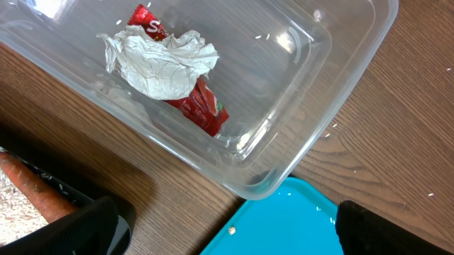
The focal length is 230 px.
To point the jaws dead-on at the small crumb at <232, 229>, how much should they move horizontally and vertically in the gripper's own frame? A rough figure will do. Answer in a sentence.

To center the small crumb at <232, 229> on the tool axis, the gripper moves 0 inches right and 6 inches down.

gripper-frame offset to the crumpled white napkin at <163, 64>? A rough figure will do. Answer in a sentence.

Your fingertips get to the crumpled white napkin at <163, 64> if you move the hand 2 inches left, 1 inch up and 5 inches forward.

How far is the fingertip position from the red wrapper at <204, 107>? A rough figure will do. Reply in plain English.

Distance from the fingertips to the red wrapper at <204, 107>: 6 inches.

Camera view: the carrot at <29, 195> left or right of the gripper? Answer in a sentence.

For alignment with the carrot at <29, 195>, the direction of travel is left.

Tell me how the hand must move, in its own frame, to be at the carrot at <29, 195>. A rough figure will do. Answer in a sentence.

Measured from the fingertips in the tool frame, the carrot at <29, 195> lies 8 inches left, 3 inches down and 4 inches forward.

